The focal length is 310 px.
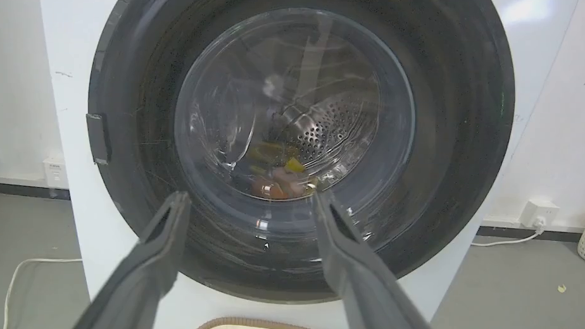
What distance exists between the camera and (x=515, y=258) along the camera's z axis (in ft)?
3.58

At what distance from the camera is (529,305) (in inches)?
35.16

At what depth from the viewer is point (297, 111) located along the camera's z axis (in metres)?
0.43

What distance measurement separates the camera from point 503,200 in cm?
113.9

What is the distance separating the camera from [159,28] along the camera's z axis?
0.32 metres

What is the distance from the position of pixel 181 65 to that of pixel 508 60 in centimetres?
35.5

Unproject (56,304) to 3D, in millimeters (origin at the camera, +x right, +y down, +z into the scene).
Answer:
(-545, 324, 626)

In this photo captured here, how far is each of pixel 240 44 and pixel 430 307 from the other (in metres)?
0.53

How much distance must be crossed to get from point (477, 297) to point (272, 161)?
0.79 m

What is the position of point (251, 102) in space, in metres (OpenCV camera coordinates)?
(-0.057, -0.084, 0.420)

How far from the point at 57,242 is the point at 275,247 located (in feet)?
2.50

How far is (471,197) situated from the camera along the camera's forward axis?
40.5 centimetres

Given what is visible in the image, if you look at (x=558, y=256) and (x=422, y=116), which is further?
(x=558, y=256)

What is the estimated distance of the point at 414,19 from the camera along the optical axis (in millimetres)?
343

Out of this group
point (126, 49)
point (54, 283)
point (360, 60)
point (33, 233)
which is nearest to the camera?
point (126, 49)

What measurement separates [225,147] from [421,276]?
379mm

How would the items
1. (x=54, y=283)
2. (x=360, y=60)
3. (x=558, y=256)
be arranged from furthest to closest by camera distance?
(x=558, y=256) → (x=54, y=283) → (x=360, y=60)

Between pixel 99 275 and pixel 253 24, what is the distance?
454 millimetres

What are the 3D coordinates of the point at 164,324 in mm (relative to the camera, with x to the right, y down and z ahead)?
(-233, 293, 522)

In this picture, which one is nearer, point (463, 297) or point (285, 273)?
point (285, 273)

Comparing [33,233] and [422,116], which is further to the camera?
[33,233]

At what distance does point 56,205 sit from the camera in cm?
96.8

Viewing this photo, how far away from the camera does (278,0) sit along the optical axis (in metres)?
0.34
